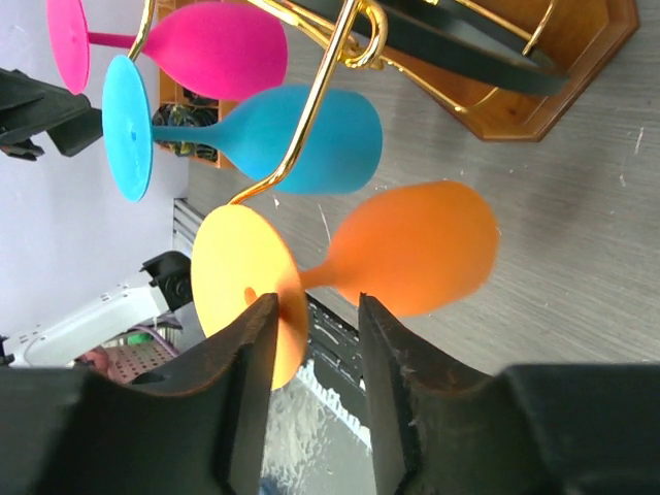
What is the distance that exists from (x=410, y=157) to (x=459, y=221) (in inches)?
8.00

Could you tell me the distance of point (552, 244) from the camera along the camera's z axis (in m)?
0.312

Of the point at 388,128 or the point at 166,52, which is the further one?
the point at 388,128

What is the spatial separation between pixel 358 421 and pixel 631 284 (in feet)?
1.138

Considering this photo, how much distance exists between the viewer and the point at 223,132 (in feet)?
0.853

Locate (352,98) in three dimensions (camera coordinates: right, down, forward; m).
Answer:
(0.021, -0.115, 0.303)

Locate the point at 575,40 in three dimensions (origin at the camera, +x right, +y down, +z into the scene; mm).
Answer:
(169, -143, 270)

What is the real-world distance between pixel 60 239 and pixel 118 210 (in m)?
0.118

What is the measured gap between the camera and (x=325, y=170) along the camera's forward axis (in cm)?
29.6

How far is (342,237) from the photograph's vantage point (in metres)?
0.203

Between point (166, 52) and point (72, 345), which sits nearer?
point (166, 52)

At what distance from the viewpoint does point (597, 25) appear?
26.0 cm

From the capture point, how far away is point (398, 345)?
0.092 m

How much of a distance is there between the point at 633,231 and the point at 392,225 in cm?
18.9

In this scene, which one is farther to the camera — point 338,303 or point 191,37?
point 338,303

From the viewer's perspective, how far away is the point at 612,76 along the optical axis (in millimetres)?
270

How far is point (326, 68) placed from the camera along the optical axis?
0.403ft
